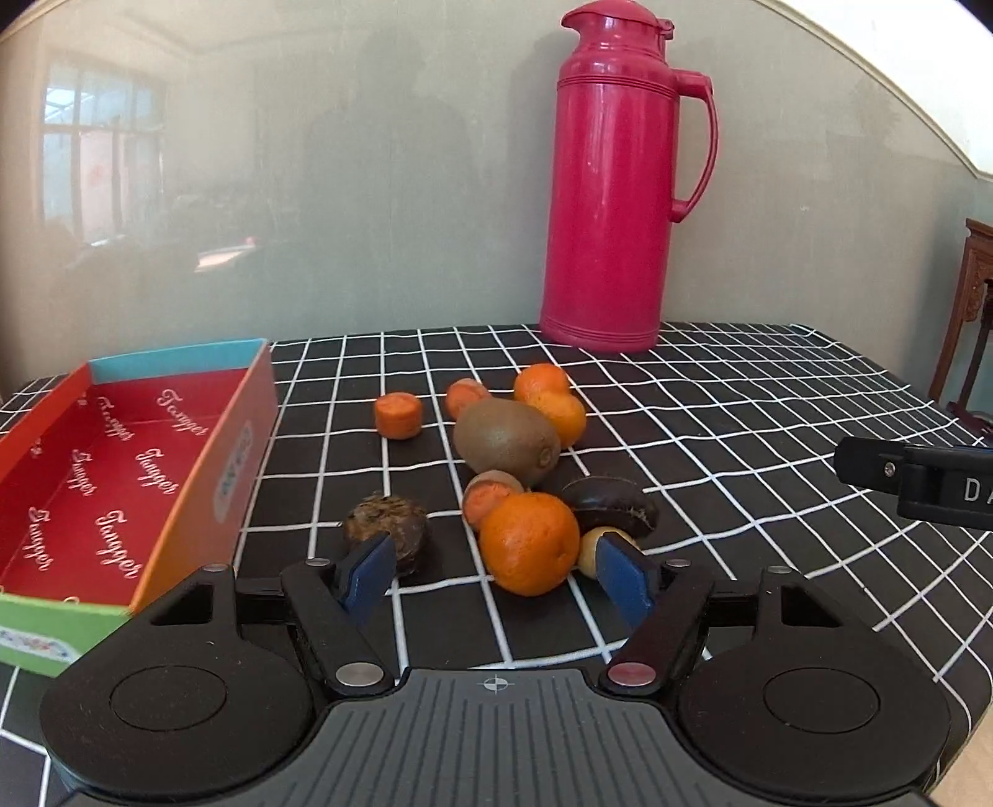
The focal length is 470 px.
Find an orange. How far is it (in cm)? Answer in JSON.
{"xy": [529, 536], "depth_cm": 17.4}
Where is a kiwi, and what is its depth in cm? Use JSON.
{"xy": [498, 435], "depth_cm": 23.4}
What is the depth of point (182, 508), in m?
0.140
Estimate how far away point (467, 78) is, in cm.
39.6
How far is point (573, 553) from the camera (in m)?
0.184
